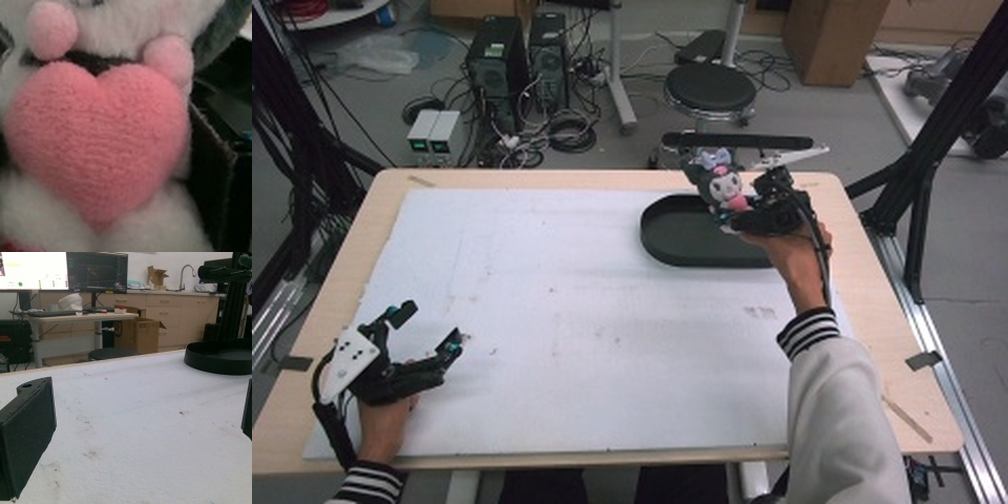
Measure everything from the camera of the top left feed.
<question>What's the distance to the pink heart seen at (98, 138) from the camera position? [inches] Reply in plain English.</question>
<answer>The distance between the lens and the pink heart seen at (98, 138) is 2.9 in.</answer>
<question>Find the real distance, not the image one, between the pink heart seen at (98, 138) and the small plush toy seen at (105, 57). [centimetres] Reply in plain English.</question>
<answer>The small plush toy seen at (105, 57) lies at a distance from the pink heart seen at (98, 138) of about 1.5 cm.</answer>
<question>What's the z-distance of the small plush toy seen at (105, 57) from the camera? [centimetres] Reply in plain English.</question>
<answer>From the viewpoint of this photo, the small plush toy seen at (105, 57) is 7.9 cm away.</answer>
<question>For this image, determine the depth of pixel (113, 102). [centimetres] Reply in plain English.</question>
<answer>Relative to the camera, pixel (113, 102) sits at a depth of 7.4 cm.</answer>
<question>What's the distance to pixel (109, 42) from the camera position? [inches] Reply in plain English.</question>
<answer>The distance between the lens and pixel (109, 42) is 3.1 in.</answer>
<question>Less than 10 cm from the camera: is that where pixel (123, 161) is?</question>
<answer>Yes.</answer>
